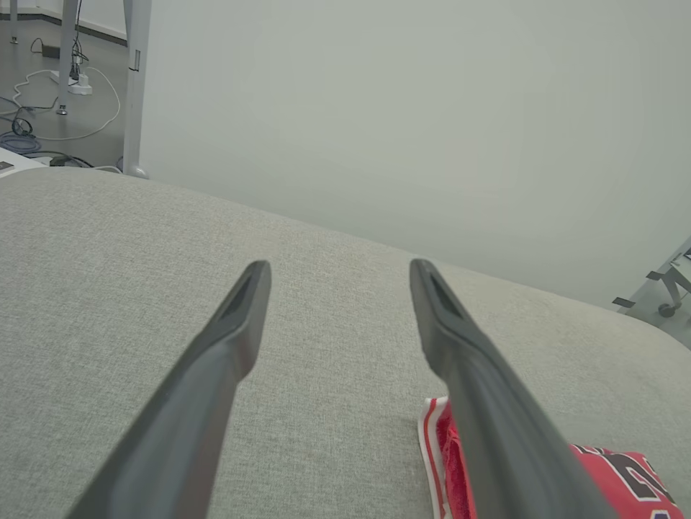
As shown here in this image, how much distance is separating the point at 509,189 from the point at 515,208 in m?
0.05

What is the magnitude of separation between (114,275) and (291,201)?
460 mm

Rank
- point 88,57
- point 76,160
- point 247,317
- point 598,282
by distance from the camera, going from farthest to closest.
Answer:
point 88,57
point 76,160
point 598,282
point 247,317

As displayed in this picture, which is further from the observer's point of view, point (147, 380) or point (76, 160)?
point (76, 160)

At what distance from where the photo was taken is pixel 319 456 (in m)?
0.23

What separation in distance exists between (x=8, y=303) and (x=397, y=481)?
0.964 feet

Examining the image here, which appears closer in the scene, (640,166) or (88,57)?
(640,166)

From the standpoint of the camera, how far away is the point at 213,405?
0.07 m

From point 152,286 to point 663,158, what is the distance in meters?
0.90

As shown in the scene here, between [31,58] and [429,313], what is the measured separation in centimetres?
250.3

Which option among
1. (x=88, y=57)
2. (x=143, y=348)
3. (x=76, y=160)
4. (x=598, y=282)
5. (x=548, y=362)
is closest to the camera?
(x=143, y=348)

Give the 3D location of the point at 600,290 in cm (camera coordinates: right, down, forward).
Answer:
(62.0, 7.6, 87.8)

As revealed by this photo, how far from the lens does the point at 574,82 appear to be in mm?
600

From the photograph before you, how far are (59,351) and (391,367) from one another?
24.4cm

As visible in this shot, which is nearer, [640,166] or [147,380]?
[147,380]

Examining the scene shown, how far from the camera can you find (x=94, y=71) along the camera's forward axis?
5.725 ft

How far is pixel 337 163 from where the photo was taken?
0.67 metres

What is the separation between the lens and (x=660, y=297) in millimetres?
1789

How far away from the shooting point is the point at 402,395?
28.6cm

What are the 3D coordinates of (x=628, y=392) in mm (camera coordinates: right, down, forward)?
(318, 150, 406)

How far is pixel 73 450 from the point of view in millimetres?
180

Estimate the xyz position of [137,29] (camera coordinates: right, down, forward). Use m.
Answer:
(-0.338, -0.375, 0.529)

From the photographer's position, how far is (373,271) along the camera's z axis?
0.42 meters
